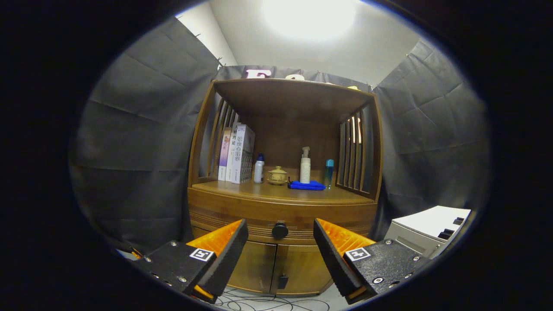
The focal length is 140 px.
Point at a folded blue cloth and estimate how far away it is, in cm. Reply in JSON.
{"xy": [306, 185], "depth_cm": 53.7}
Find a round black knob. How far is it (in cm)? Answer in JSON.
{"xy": [280, 230], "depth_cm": 28.5}
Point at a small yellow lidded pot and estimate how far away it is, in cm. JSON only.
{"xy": [278, 176], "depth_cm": 58.0}
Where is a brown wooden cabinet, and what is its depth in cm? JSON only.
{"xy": [242, 207], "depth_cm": 32.9}
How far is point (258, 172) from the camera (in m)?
0.58
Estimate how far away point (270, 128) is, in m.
0.72
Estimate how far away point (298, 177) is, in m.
0.71
